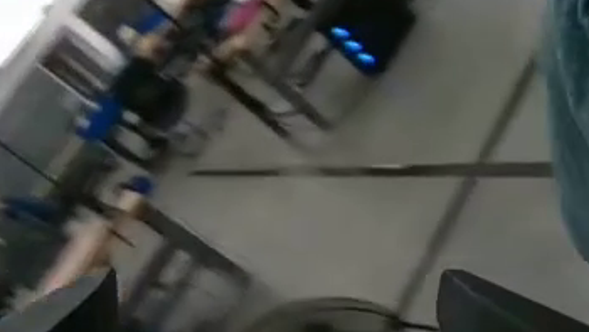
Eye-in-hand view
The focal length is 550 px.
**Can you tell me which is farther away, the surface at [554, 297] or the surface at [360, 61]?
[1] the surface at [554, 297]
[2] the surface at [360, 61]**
2

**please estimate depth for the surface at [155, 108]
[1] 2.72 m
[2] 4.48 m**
2

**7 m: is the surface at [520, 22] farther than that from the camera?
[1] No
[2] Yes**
1

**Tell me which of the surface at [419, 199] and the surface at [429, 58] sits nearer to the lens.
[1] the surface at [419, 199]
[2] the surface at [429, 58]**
1

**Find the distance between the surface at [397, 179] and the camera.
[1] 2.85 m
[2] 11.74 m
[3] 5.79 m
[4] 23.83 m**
1

